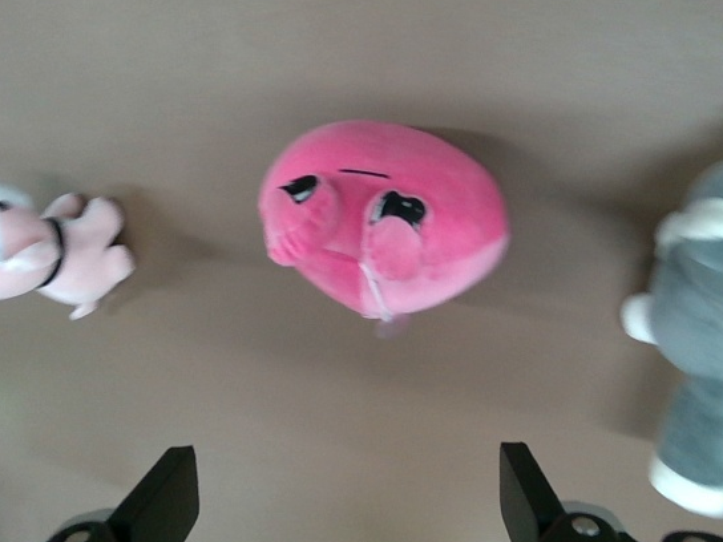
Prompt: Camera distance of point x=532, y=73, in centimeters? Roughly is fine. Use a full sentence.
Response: The distance from the camera to point x=532, y=73 comes out to 40 cm.

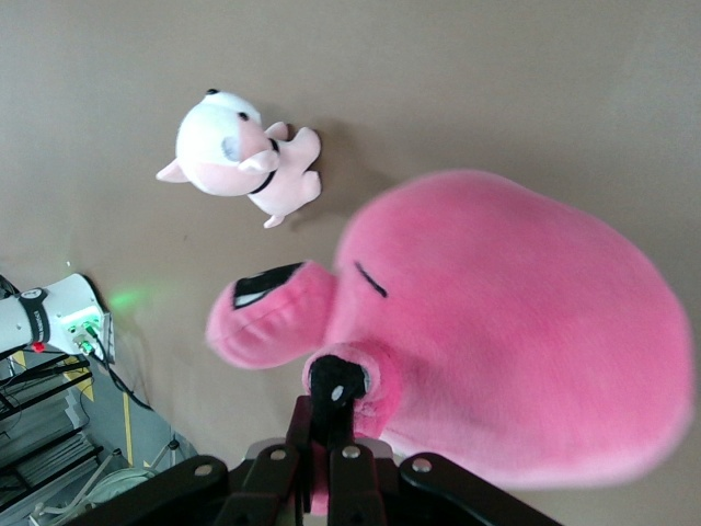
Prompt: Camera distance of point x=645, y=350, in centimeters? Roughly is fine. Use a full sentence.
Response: The distance from the camera to point x=645, y=350 comes out to 21 cm.

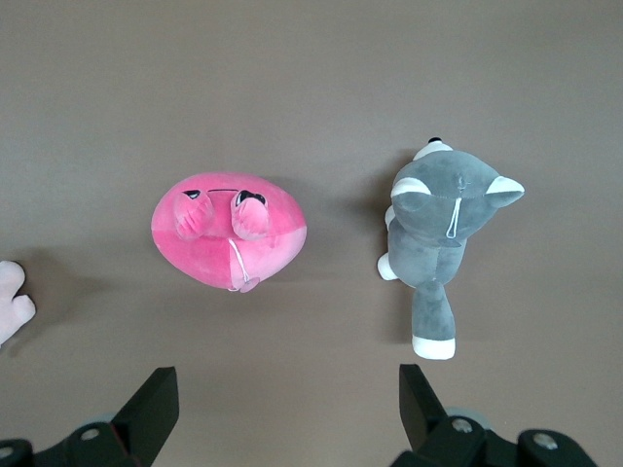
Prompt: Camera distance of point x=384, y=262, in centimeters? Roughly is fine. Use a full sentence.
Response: The distance from the camera to point x=384, y=262 comes out to 54 cm.

